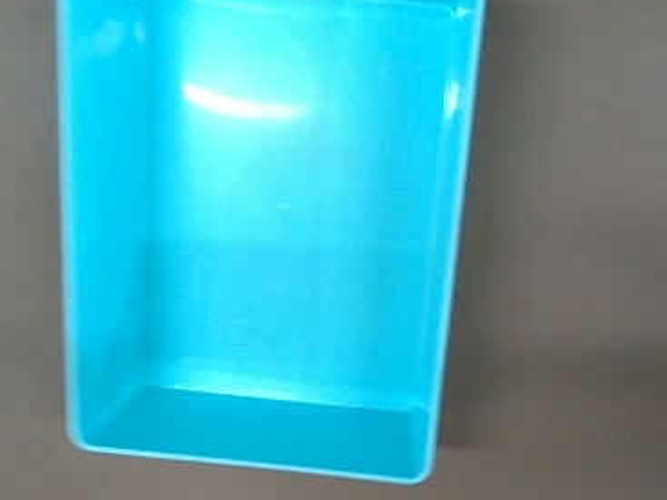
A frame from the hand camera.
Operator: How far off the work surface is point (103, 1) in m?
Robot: around 0.05 m
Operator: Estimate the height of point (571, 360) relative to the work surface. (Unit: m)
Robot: around 0.00 m
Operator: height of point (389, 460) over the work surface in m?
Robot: around 0.08 m
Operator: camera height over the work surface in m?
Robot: around 0.52 m
